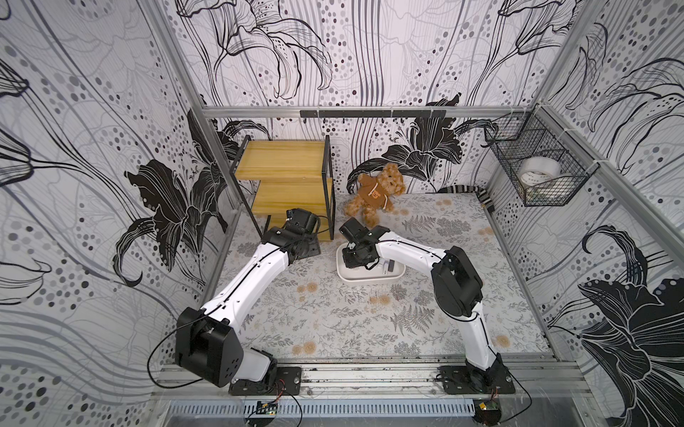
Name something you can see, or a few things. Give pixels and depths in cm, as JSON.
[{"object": "white rectangular usb drive", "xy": [389, 311], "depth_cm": 88.5}, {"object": "white tape roll", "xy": [535, 169], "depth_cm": 72.9}, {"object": "striped black white cloth", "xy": [483, 195], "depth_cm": 123.1}, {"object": "black wire basket", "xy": [533, 147], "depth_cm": 91.7}]
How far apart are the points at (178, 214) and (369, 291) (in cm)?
68.8
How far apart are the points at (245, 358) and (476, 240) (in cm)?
93.3
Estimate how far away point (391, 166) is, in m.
1.14
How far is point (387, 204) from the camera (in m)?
1.15
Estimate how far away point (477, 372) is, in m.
0.65
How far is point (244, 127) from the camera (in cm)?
100.8
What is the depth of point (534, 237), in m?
0.96
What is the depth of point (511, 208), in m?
1.10
